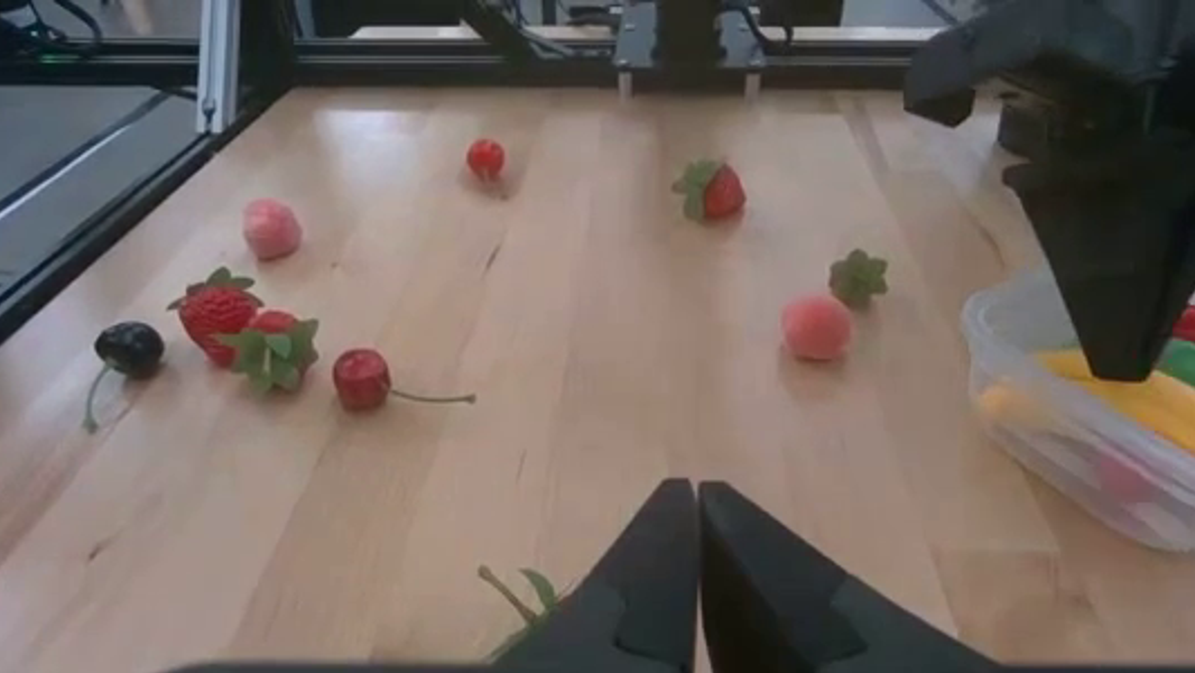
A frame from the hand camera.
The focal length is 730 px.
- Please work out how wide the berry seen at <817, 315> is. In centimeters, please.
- Around 3.1 centimeters
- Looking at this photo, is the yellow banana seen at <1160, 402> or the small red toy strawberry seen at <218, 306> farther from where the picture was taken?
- The small red toy strawberry
